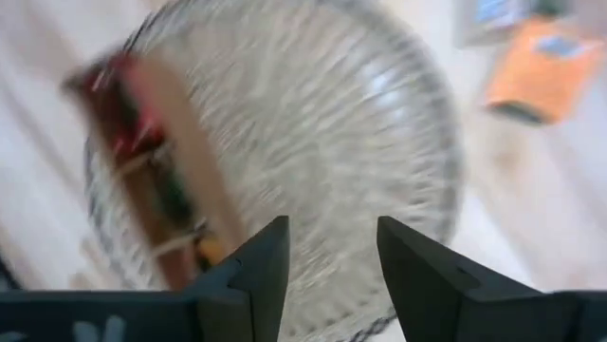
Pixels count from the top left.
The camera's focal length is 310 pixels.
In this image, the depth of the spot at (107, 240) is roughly 338 millimeters.
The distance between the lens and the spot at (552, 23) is 249 millimeters.
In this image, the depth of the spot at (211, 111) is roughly 302 millimeters.
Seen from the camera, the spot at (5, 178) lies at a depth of 352 millimeters.
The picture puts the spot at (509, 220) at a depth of 270 millimeters.
